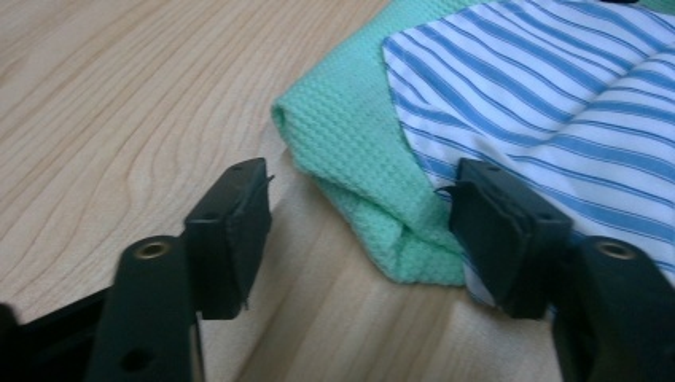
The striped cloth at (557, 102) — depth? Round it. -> 10 cm.
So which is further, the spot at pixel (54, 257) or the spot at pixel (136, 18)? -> The spot at pixel (136, 18), by depth.
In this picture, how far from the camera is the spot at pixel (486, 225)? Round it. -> The depth is 7 cm.
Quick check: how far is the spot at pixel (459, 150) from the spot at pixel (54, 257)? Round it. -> Approximately 12 cm.
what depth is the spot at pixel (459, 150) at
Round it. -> About 9 cm from the camera.
